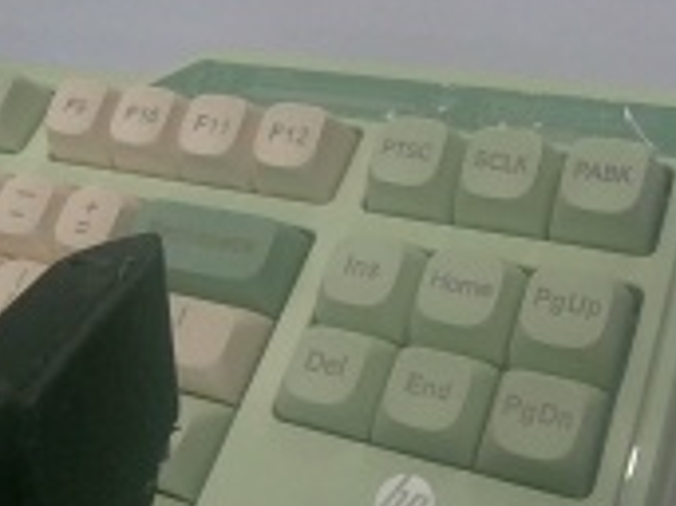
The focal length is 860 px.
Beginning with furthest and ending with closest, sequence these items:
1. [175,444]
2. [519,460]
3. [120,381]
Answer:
[175,444]
[519,460]
[120,381]

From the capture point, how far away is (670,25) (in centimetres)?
22.3

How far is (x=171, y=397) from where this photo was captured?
10.1cm

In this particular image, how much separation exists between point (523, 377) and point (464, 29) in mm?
136

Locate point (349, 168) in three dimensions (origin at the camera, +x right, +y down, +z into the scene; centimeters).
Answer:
(0.3, -1.7, 18.0)

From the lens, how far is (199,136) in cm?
18.7

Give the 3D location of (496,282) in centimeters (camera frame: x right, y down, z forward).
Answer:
(2.7, 0.5, 14.6)

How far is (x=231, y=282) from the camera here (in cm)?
16.5

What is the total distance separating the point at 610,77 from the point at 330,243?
9.6 cm

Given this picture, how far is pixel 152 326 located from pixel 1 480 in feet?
0.092

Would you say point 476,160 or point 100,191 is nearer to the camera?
point 476,160

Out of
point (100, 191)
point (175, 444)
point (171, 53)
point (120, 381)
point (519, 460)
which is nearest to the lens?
point (120, 381)

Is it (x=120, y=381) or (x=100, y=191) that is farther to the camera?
(x=100, y=191)

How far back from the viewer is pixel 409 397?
5.60 inches

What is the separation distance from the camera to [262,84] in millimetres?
202

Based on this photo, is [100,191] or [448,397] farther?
[100,191]

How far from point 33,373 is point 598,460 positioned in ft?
0.302

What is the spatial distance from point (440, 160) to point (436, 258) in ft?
0.070

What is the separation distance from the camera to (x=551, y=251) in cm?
15.3

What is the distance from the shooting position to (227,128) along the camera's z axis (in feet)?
0.606

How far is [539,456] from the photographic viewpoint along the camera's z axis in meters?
0.131

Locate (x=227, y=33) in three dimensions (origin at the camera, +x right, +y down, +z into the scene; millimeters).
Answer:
(-33, -68, 273)
